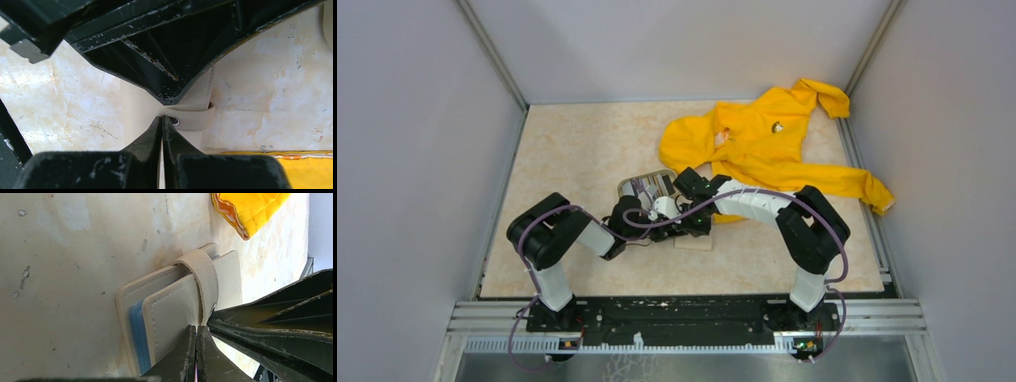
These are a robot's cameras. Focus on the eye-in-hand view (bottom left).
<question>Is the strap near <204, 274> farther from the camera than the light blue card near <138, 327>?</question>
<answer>Yes.</answer>
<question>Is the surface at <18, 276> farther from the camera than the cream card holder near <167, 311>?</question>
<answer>No.</answer>
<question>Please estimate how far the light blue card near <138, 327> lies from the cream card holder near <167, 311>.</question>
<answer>Approximately 1.7 cm.</answer>
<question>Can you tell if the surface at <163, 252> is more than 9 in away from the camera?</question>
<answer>No.</answer>
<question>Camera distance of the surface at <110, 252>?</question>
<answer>Approximately 12.2 cm.</answer>
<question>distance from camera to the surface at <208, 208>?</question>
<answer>Approximately 19.0 cm.</answer>
